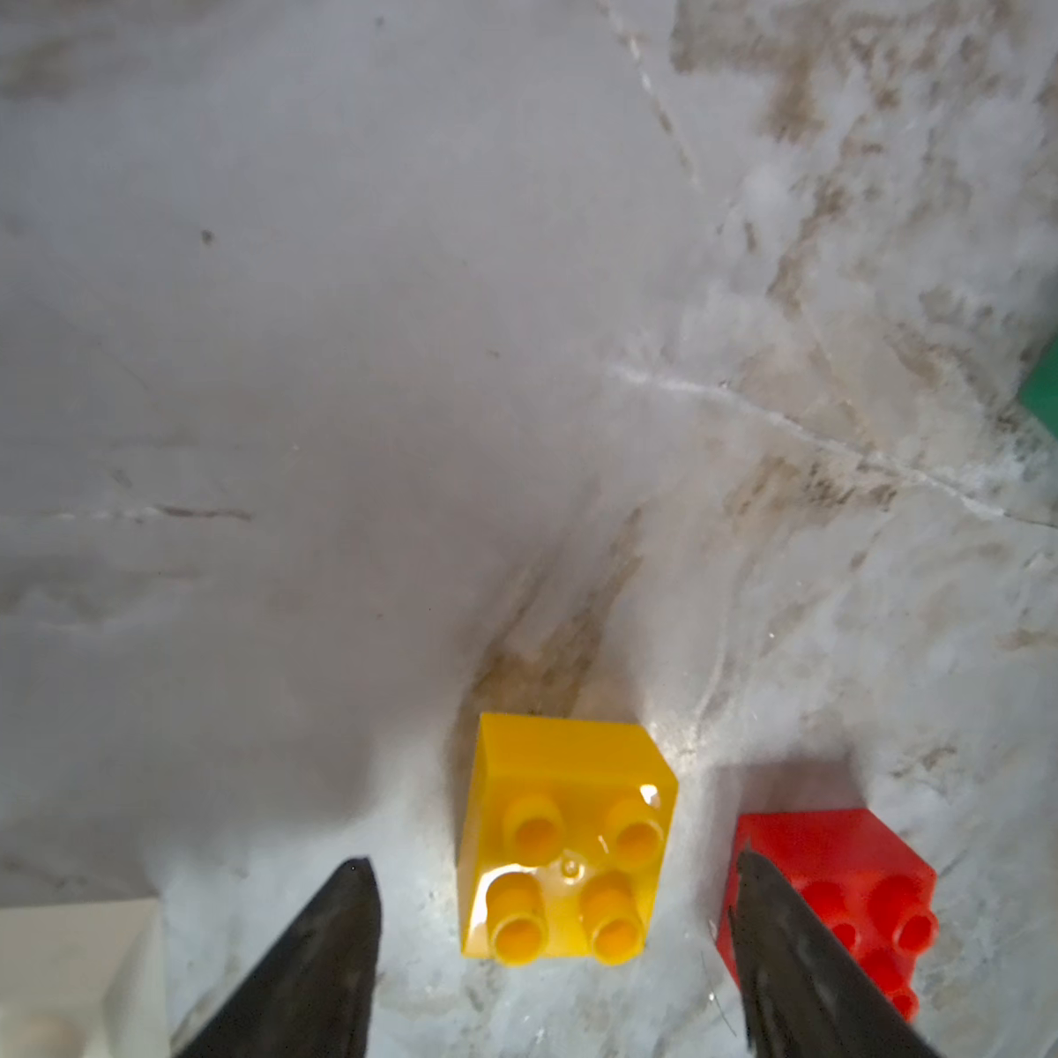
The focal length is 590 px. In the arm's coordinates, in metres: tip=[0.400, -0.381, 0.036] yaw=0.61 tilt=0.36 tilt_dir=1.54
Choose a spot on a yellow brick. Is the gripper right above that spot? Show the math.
Yellow brick: pixel (576, 787)
Where the gripper would land: (557, 886)
Error right in the image ~ 0.002 m
Error up in the image ~ 0.017 m
Image right, in the arm's axes = (cos(yaw), sin(yaw)) = (cos(0.61), sin(0.61)) = (0.820, 0.573)
Image up, in the arm's axes = (-sin(yaw), cos(yaw)) = (-0.573, 0.820)
Move = error right * image right + error up * image up = 0.002 * (0.820, 0.573) + 0.017 * (-0.573, 0.820) = (-0.008, 0.015) m
New position = tip + move = (0.400, -0.381) + (-0.008, 0.015) = (0.392, -0.366) m
Distance to move = sqrt((-0.008)**2 + 0.015**2) = 0.017 m
Lined up (within 0.02 m)? 0.017 < 0.02, so yes
